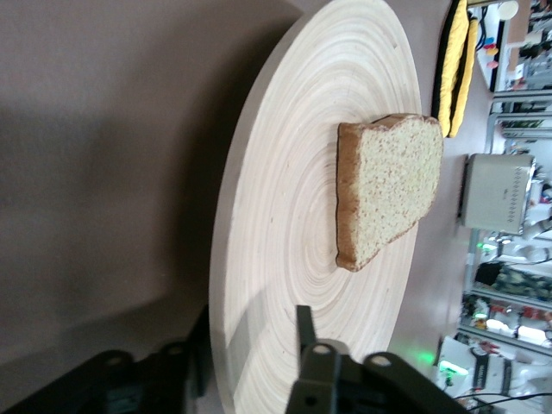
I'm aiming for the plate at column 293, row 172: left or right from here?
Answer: Right
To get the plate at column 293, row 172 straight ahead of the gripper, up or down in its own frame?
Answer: Up
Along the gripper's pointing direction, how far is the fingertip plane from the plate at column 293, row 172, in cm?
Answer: Approximately 4.1cm
